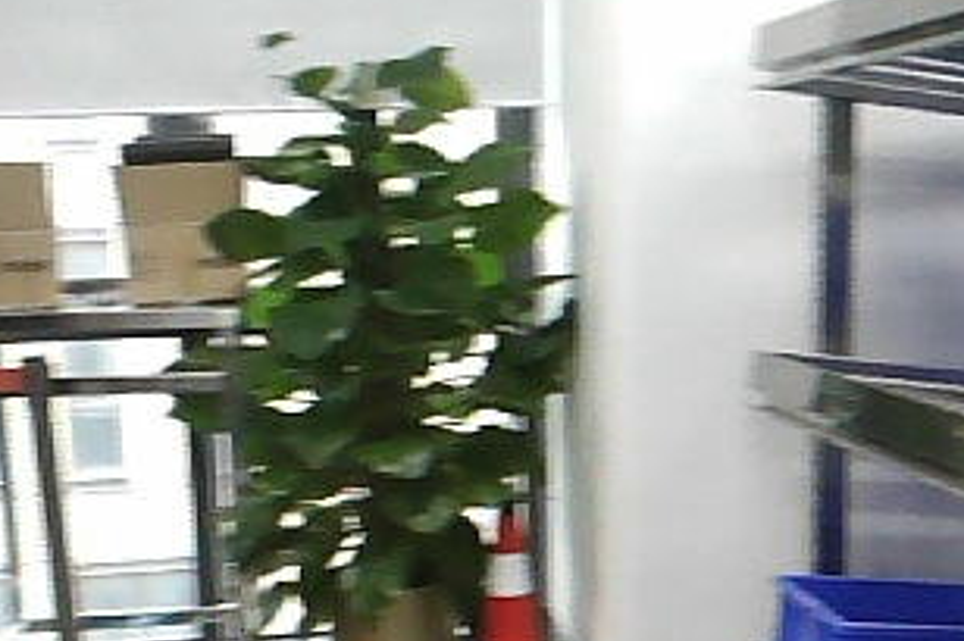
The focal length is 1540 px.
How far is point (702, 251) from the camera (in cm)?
274.5
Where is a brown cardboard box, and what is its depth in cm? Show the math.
Pixel: (173, 201)
Edges: (178, 163), (187, 300)
Span in the image = sqrt((187 - 178)**2 + (300 - 163)**2) = 137 px
True span ~ 28.1 cm
Depth = focal length * true span / span in the image = 1540 * 28.1 / 137 = 315.9 cm
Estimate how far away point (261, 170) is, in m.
3.119
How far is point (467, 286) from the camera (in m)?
3.088
